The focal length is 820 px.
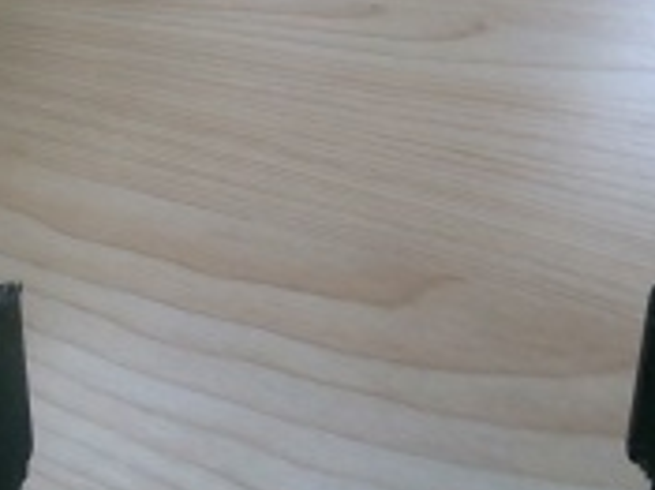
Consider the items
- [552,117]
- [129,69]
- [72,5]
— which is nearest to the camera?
[552,117]

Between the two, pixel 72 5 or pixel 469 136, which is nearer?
pixel 469 136

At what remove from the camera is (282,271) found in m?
0.20

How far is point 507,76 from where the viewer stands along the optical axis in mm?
239

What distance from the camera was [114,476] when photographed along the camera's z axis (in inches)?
6.54

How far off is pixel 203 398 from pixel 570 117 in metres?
0.12

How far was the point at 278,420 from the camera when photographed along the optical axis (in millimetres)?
173

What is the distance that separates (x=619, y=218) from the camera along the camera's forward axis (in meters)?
0.20

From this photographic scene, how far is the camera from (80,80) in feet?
0.82

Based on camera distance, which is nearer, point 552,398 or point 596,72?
point 552,398

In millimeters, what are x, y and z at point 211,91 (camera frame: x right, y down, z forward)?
(-35, -46, 243)

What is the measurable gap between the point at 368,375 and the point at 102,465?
60mm

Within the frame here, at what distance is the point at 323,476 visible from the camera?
0.16m

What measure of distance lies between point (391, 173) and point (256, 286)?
4.9cm

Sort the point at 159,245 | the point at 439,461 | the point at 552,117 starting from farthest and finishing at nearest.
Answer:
the point at 552,117 > the point at 159,245 > the point at 439,461

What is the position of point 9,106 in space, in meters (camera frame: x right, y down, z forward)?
(-0.097, -0.042, 0.244)

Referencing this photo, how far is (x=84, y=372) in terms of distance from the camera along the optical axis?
0.18m

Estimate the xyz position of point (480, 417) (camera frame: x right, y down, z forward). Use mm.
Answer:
(32, 36, 171)

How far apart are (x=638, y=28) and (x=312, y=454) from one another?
0.16 metres

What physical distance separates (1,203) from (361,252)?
0.328ft

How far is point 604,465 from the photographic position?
16.4cm

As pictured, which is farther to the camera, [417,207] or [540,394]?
[417,207]

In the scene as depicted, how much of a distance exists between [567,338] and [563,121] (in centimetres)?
7.0
